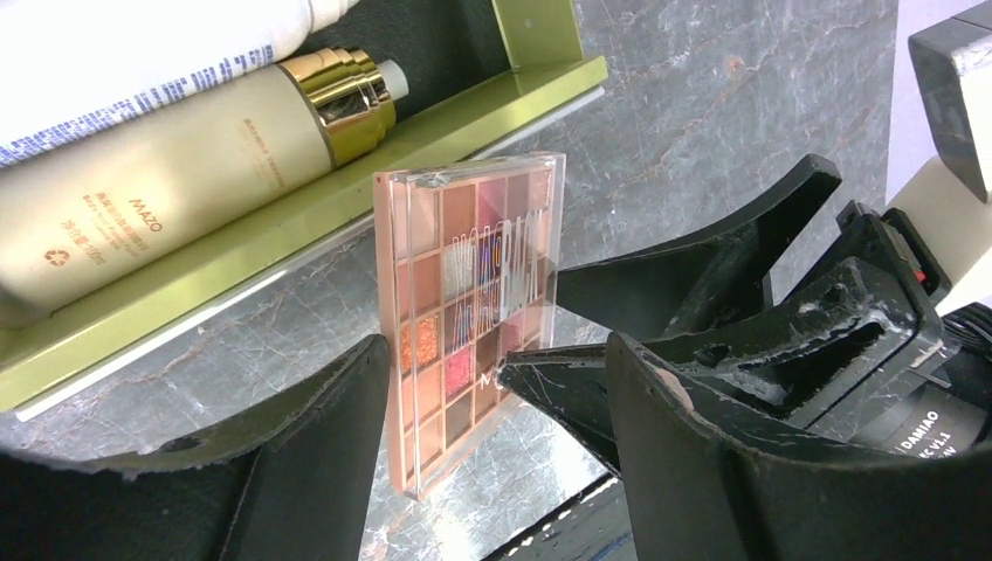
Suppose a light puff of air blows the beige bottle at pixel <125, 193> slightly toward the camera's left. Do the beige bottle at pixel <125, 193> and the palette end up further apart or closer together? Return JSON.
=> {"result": "further apart"}
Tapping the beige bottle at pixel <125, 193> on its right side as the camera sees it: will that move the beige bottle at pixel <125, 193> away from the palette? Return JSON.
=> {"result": "yes"}
